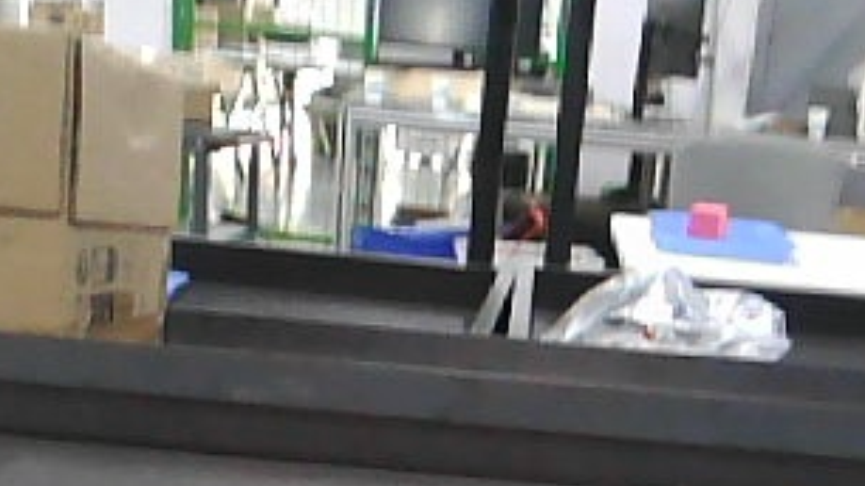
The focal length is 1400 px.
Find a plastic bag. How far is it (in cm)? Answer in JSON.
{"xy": [654, 309], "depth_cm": 187.8}
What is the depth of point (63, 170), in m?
1.04
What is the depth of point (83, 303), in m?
1.12
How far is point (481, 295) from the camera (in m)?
2.06
